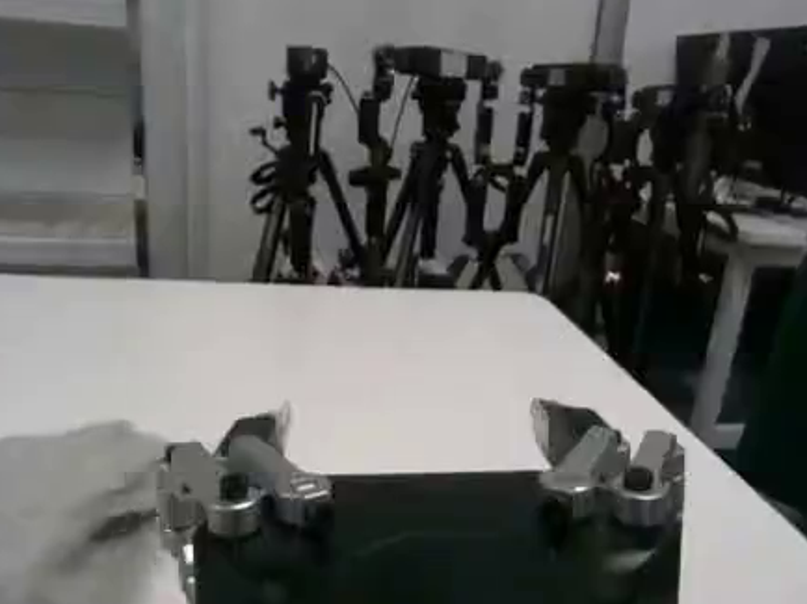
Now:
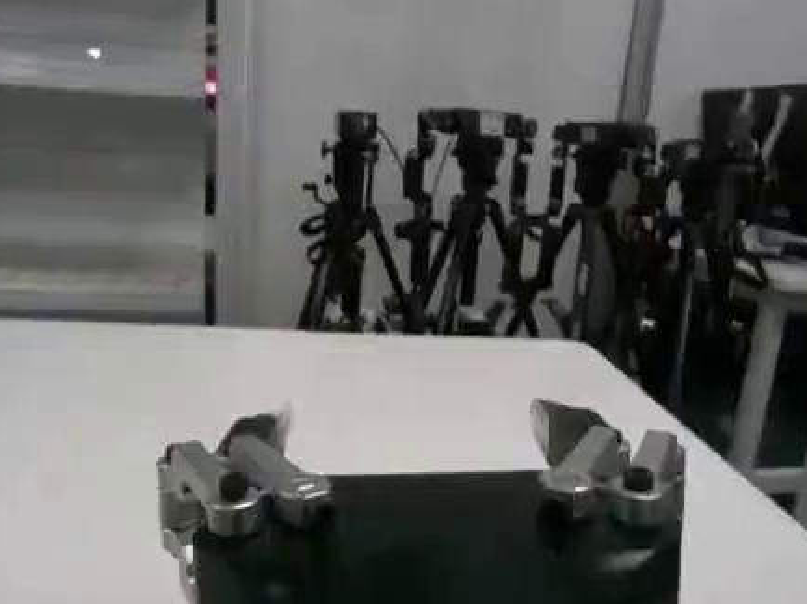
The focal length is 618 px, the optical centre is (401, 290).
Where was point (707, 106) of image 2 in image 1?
[681, 51]
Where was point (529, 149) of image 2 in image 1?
[493, 94]
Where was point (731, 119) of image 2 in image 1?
[706, 65]
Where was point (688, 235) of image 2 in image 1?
[658, 185]
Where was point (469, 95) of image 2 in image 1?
[428, 32]
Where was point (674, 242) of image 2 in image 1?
[643, 193]
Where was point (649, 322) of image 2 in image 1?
[616, 275]
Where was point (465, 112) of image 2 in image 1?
[425, 51]
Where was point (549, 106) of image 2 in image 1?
[516, 47]
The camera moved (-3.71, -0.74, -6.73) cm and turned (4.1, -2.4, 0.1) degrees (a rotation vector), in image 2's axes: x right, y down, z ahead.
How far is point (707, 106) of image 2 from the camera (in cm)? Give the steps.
Match in image 1: (681, 51)
Lens distortion: small
With the camera's turn undone = (681, 51) rotated by (-4.1, 2.4, -0.1) degrees = (705, 96)
Disparity in y = 96 - 106 = -10 px
Pixels from centre = 96 - 290 = -194 px
Depth = (focal length * move down - pixels from centre * move ahead) / disparity = (618 * (-0.74) - (-194) * (-6.73)) / (-10) = (-457.32 - 1305.62) / (-10) = -1762.94 / (-10) = 176.3 cm
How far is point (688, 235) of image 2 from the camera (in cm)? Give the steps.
Match in image 1: (658, 185)
Lens distortion: small
With the camera's turn undone = (658, 185) rotated by (-4.1, 2.4, -0.1) degrees = (686, 228)
Disparity in y = 228 - 235 = -7 px, too small to triangulate
Depth ≈ 135.3 cm
